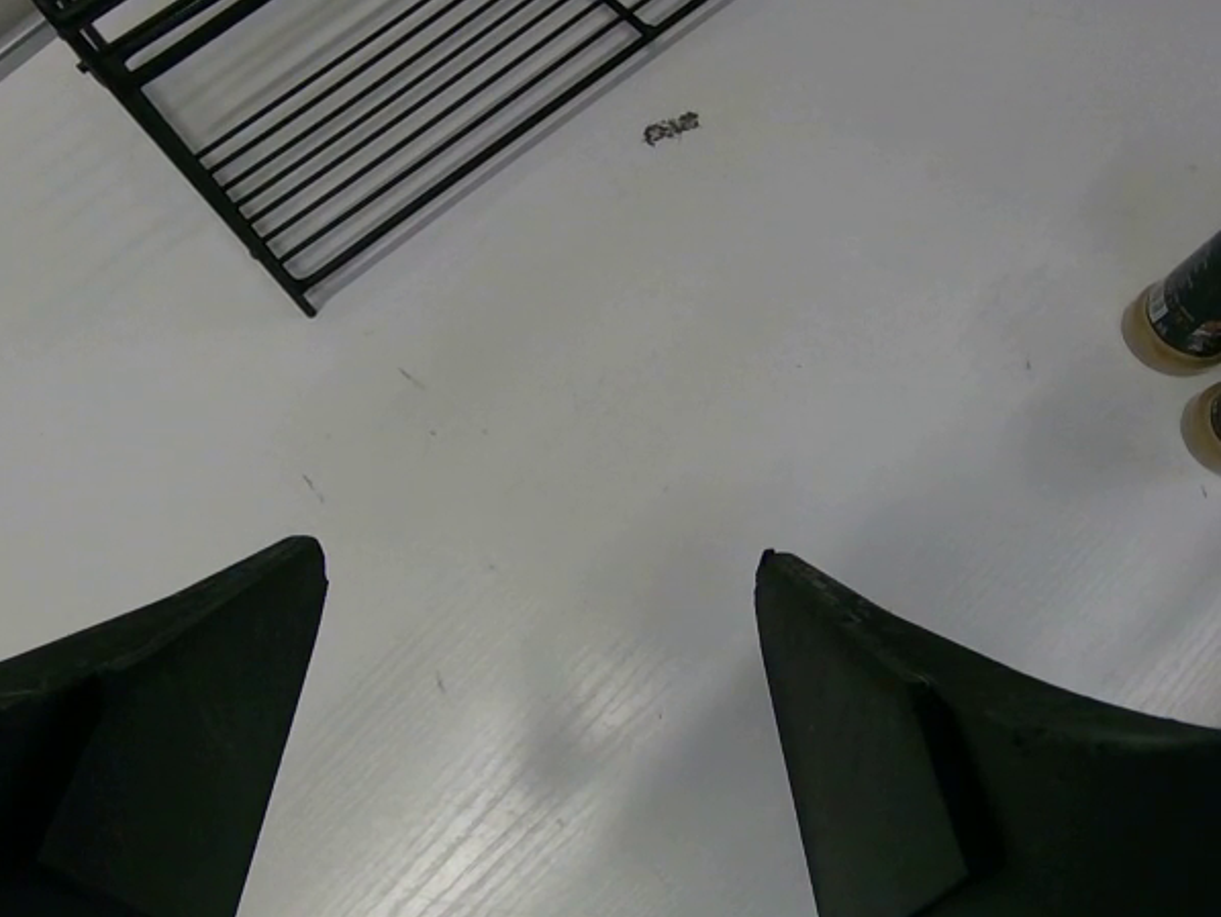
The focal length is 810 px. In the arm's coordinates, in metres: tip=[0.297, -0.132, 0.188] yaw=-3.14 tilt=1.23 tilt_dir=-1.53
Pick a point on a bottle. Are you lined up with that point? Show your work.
Bottle: pixel (1173, 321)
Going straight down, the gripper lands at: (606, 668)
Error right in the image ~ 0.223 m
Error up in the image ~ 0.128 m
Image right, in the arm's axes = (cos(yaw), sin(yaw)) = (cos(-3.14), sin(-3.14)) = (-1.000, -0.002)
Image up, in the arm's axes = (-sin(yaw), cos(yaw)) = (0.002, -1.000)
Move = error right * image right + error up * image up = 0.223 * (-1.000, -0.002) + 0.128 * (0.002, -1.000) = (-0.223, -0.128) m
New position = tip + move = (0.297, -0.132) + (-0.223, -0.128) = (0.074, -0.260) m
Distance to move = sqrt((-0.223)**2 + (-0.128)**2) = 0.257 m
Lined up (within 0.02 m)? 0.257 >= 0.02, so no
